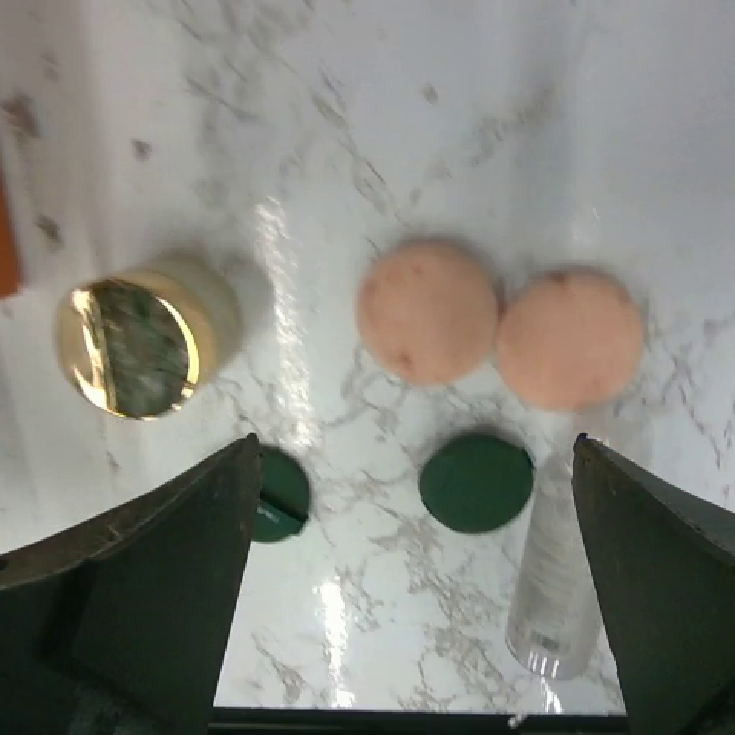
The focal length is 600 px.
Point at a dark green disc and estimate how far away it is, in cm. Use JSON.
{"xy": [475, 483], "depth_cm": 26.9}
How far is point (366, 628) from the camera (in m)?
0.314
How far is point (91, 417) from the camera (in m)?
0.286
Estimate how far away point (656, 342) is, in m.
0.249
